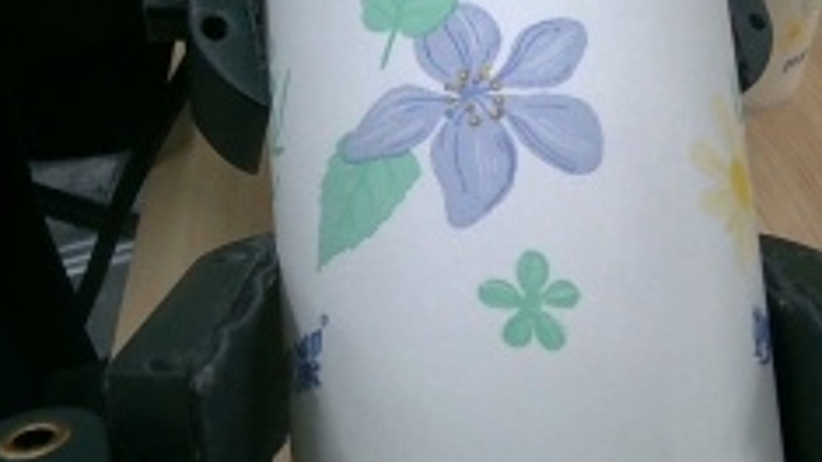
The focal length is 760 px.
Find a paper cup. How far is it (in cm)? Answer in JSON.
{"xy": [536, 407], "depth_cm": 6.8}
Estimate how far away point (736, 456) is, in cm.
7.1
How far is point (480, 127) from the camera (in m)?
0.07
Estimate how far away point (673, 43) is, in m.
0.08
